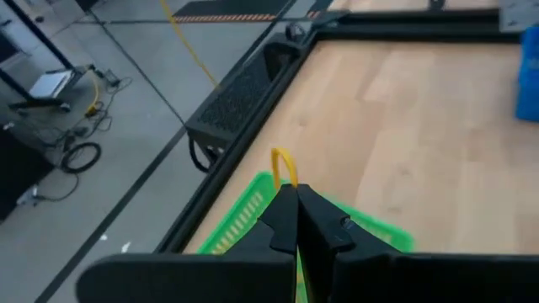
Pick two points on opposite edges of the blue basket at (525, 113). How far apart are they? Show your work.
Physical span ~ 10.7 cm
Edge pixels: (527, 29), (527, 119)
Span in pixels = 119 - 29 = 90 px
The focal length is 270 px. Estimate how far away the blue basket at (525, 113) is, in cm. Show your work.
Depth = focal length * physical span / span in pixels = 270 * 10.7 / 90 = 32.1 cm
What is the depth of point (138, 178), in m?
1.712
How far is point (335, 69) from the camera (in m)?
0.454
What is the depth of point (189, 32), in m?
3.033
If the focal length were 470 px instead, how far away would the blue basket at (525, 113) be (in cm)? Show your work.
Depth = focal length * physical span / span in pixels = 470 * 10.7 / 90 = 55.9 cm
